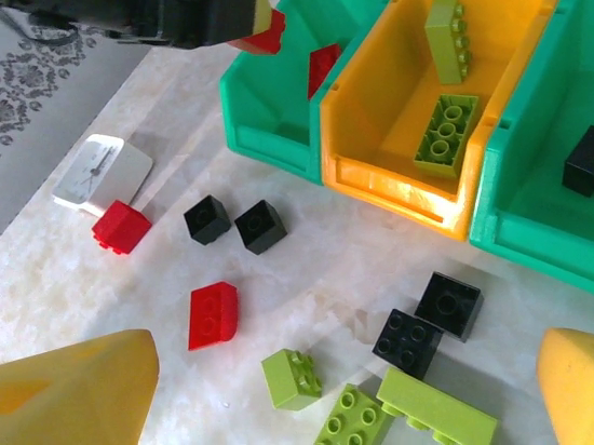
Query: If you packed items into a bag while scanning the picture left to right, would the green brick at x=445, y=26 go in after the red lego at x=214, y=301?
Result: Yes.
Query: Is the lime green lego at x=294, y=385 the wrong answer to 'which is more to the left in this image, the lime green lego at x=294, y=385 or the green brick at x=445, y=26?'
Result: No.
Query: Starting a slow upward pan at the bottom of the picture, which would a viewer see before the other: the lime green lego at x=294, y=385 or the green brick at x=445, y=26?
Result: The lime green lego.
